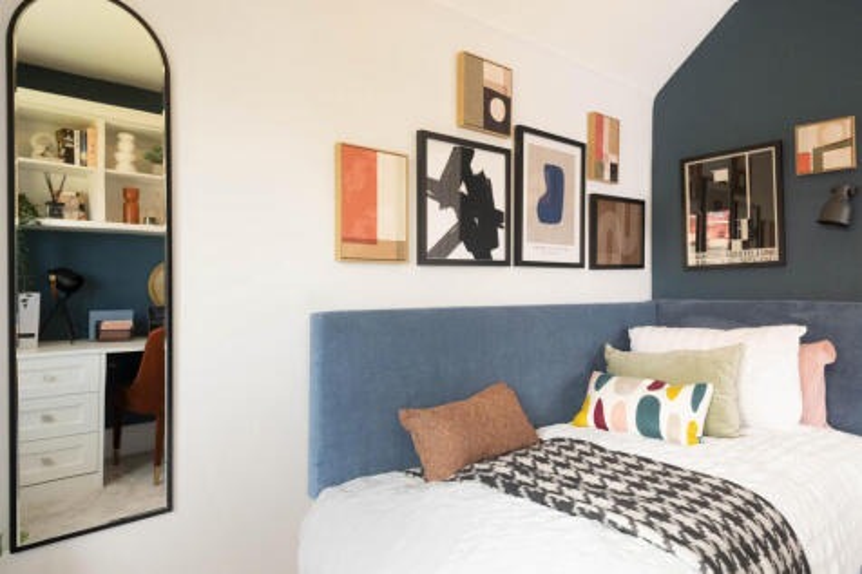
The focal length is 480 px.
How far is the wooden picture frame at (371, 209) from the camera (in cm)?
162.5
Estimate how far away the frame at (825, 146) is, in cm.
205.0
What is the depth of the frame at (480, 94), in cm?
193.3
